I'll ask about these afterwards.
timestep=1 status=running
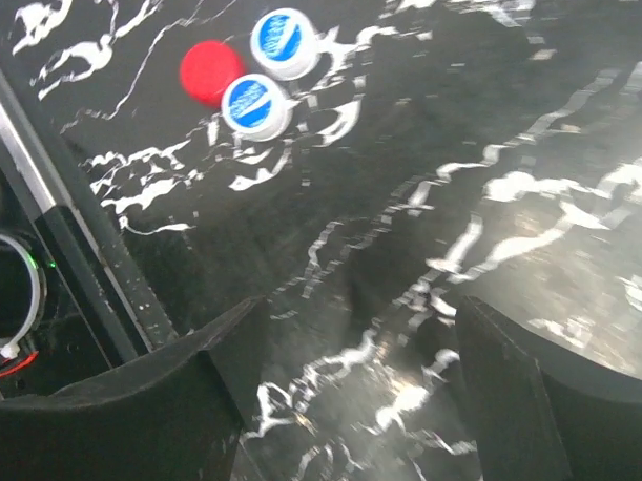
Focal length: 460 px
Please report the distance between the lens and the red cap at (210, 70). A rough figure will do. 239 millimeters.
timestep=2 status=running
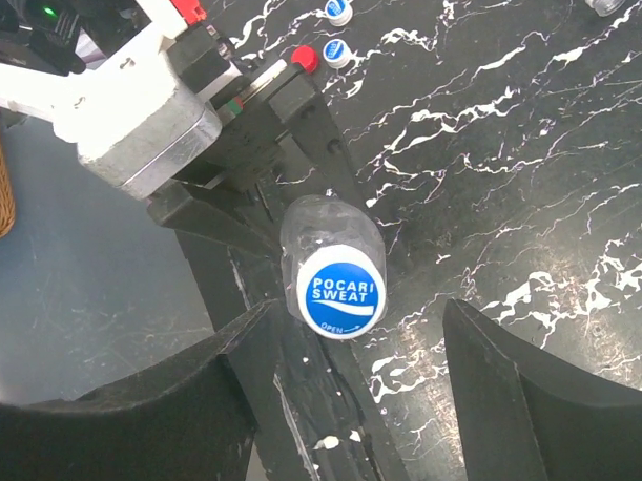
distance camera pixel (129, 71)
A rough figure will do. 155 millimeters.
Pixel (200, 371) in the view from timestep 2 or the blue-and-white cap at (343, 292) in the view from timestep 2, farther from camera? The blue-and-white cap at (343, 292) in the view from timestep 2.
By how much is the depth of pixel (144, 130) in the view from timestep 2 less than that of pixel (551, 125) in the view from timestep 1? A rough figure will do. 52 millimeters.
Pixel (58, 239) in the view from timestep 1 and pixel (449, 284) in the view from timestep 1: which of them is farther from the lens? Pixel (58, 239) in the view from timestep 1.
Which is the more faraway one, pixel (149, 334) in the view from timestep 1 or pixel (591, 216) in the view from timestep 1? Pixel (149, 334) in the view from timestep 1.
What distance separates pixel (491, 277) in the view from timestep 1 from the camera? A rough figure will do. 207 millimeters.
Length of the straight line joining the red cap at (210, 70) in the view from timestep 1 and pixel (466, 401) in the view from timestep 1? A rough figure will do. 207 millimeters.
